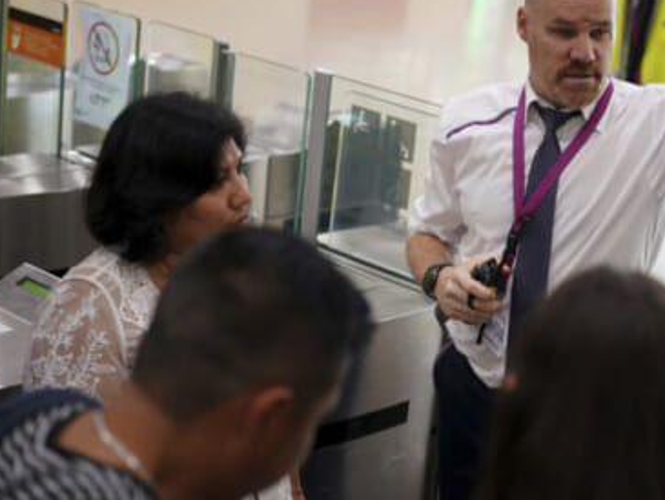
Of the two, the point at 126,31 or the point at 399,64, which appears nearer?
the point at 126,31

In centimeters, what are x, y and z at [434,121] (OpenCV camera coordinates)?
(27, -34, 351)

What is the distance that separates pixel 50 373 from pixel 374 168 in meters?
1.82

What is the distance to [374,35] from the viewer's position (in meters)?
11.6

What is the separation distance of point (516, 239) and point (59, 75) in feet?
8.19

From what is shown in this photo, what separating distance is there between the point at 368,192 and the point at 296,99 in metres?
0.40

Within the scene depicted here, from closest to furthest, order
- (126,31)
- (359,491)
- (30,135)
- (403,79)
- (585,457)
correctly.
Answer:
(585,457)
(359,491)
(126,31)
(30,135)
(403,79)

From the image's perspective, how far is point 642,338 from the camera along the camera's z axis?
1212 mm

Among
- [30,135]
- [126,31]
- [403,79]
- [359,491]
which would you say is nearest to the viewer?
[359,491]

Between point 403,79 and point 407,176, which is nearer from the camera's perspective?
point 407,176

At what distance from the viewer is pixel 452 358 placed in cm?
271

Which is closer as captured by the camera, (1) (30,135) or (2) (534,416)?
(2) (534,416)

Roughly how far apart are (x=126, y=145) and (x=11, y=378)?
0.72 meters

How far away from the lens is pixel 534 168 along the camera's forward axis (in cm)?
255

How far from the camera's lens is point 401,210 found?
3754mm

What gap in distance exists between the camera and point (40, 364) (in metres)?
2.04

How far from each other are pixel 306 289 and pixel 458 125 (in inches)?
57.2

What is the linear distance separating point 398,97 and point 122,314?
1.71m

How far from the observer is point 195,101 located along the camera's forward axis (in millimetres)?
2249

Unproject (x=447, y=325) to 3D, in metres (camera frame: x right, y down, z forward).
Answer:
(0.24, 0.16, 2.75)

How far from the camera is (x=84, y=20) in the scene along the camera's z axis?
4110 mm

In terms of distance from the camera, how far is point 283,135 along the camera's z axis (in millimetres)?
4159

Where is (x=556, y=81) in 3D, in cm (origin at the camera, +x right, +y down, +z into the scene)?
(42, -32, 253)
